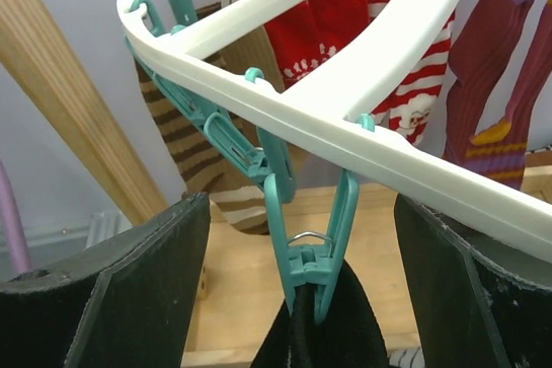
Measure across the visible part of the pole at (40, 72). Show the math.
Actual size ≈ 4.2 cm
Edge pixels: (20, 85), (73, 52)
Size in pixels = √((73 − 20)² + (85 − 52)²) = 62 px
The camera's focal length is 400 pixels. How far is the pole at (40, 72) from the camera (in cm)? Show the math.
Depth = focal length × actual size ÷ size in pixels = 400 × 4.2 ÷ 62 = 27.1 cm
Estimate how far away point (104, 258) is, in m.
0.083
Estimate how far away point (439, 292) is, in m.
0.099
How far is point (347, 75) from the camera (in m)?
0.146
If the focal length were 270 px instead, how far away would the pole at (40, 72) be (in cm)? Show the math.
Depth = focal length × actual size ÷ size in pixels = 270 × 4.2 ÷ 62 = 18.3 cm
